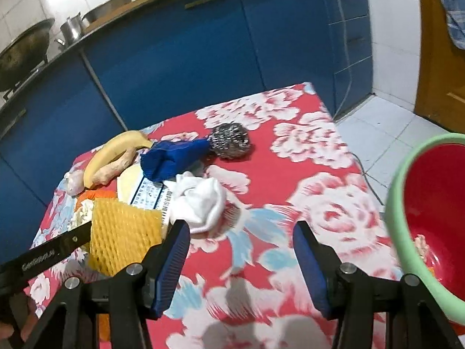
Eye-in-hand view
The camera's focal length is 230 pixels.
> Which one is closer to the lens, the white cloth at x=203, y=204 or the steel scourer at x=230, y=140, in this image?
white cloth
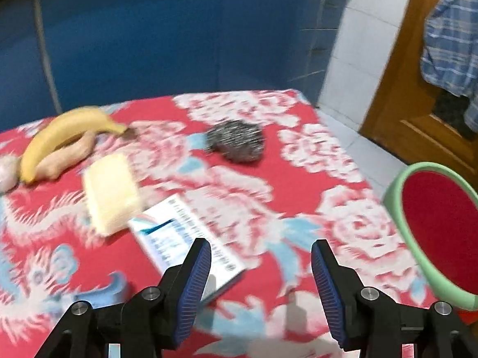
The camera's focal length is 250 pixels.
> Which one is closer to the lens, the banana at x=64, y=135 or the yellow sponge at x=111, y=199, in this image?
yellow sponge
